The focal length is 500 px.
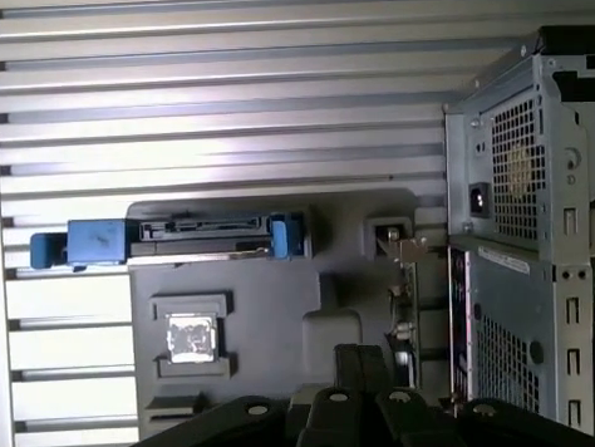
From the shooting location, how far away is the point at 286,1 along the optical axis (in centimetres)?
37.3

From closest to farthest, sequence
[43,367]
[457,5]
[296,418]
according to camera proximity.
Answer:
1. [296,418]
2. [457,5]
3. [43,367]

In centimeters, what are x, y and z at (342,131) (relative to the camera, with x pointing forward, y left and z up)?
(37.5, -3.4, 7.0)

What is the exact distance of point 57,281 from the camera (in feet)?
1.277

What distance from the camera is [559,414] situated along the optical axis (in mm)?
207

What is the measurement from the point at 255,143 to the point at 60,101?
15.2cm

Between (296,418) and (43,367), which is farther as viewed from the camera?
(43,367)

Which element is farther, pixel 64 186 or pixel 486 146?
pixel 64 186

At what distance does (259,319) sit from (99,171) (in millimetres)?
166

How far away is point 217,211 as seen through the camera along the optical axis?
0.381 metres

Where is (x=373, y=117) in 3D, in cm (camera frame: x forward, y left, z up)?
(37.3, -5.8, 8.1)

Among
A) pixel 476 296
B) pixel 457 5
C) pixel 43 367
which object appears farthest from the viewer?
pixel 43 367

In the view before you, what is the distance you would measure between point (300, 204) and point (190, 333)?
124 mm

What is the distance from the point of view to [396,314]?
12.53 inches

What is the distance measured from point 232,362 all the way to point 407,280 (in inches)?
5.97

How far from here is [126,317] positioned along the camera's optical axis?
38.7 cm

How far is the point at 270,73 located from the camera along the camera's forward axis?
0.375 m

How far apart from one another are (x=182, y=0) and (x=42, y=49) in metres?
0.114

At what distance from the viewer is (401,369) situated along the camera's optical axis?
0.990 ft

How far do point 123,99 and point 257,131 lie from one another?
10.5 centimetres

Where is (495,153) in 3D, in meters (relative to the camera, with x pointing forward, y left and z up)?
(0.302, -0.124, 0.044)

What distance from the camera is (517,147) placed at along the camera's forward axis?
267 mm

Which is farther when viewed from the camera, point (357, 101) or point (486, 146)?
point (357, 101)
